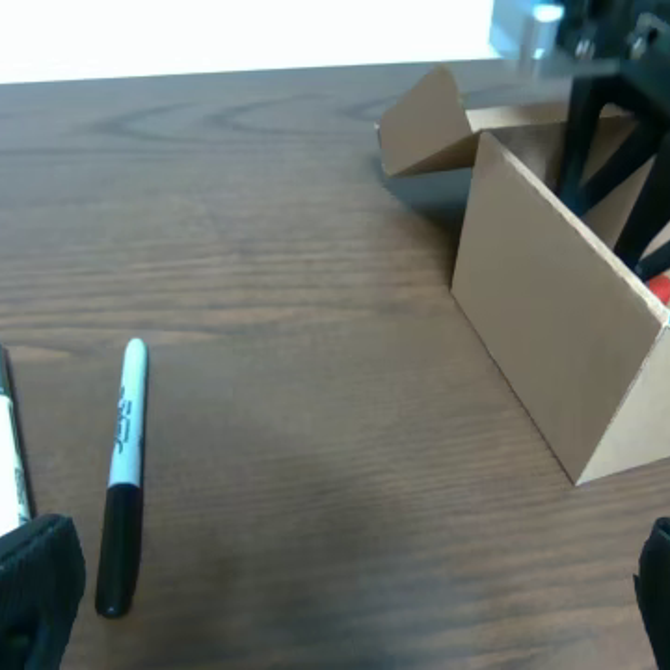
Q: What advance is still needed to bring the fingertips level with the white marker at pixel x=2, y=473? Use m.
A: Approx. 0.119 meters.
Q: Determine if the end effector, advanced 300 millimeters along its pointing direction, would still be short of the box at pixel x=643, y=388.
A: No.
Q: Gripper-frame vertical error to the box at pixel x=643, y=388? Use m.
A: Down 0.041 meters.
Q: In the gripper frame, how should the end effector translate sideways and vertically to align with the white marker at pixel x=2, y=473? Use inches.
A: Left 5.5 inches / down 3.2 inches.
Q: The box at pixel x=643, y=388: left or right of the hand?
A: Right.
